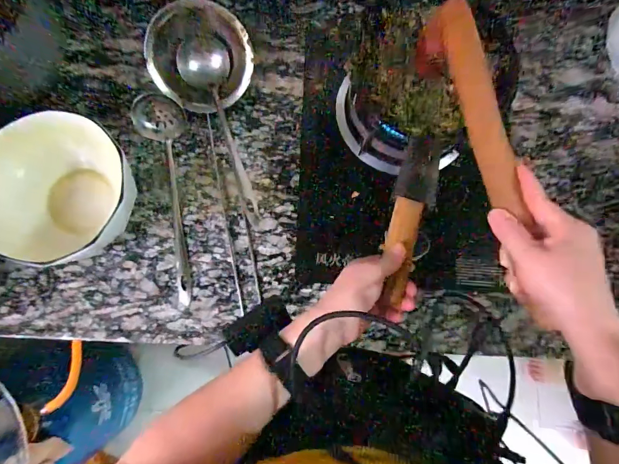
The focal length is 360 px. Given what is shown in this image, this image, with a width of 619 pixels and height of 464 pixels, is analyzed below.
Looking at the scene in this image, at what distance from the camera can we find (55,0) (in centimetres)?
44.4

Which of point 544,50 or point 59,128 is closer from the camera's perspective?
point 59,128

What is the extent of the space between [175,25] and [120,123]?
167 millimetres

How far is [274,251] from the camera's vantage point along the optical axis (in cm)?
53.8

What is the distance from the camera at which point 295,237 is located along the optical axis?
0.55 meters

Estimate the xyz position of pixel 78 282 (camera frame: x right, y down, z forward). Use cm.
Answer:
(-34.1, 7.5, 51.8)

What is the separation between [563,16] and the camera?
0.58 meters

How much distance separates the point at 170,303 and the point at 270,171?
0.25 metres

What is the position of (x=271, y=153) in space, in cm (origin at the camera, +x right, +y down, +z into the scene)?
(-6.1, -12.3, 56.8)

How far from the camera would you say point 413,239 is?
0.41m

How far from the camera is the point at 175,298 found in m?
0.52

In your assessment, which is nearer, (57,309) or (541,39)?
(57,309)

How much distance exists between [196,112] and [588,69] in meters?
0.64

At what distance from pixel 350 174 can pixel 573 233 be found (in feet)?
0.98

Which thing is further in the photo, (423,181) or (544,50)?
(544,50)

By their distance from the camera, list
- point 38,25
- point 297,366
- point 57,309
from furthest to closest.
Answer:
point 57,309
point 38,25
point 297,366

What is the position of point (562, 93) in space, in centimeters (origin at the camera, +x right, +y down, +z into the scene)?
(41.2, -22.6, 61.5)

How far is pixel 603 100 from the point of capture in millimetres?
615

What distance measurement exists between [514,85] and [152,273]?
2.091 ft

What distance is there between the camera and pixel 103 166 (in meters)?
0.59

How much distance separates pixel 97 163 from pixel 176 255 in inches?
8.79

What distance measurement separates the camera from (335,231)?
543 mm

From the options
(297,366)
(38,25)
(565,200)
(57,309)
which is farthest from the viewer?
(565,200)
